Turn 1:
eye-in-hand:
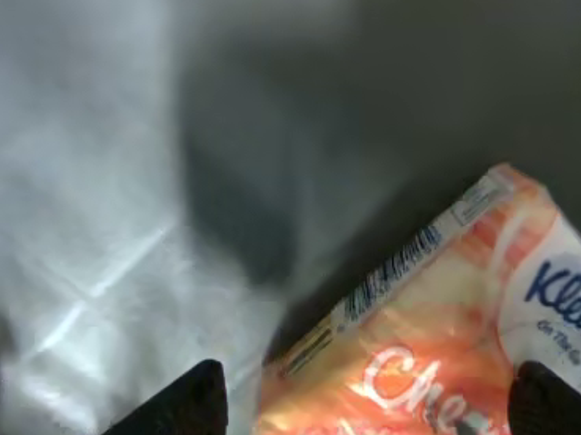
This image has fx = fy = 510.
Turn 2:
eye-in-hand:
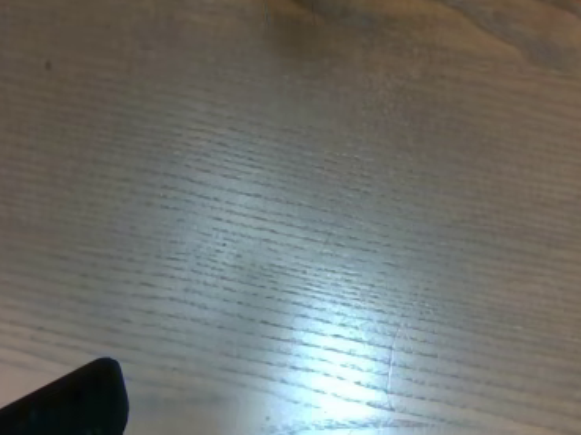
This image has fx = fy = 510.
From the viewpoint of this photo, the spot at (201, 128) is 218 mm away.
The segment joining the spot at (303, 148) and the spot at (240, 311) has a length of 83 mm.
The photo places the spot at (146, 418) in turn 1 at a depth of 75 mm.
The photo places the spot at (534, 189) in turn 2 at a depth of 215 mm.
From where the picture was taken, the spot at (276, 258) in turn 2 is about 235 mm away.
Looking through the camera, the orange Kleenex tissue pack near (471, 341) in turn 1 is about 93 mm away.
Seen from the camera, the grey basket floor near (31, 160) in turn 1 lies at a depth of 107 mm.
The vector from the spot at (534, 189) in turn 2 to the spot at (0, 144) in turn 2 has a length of 227 mm.
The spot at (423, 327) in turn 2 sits 241 mm from the camera.
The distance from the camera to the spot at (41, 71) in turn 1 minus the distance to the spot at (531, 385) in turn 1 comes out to 21 mm.
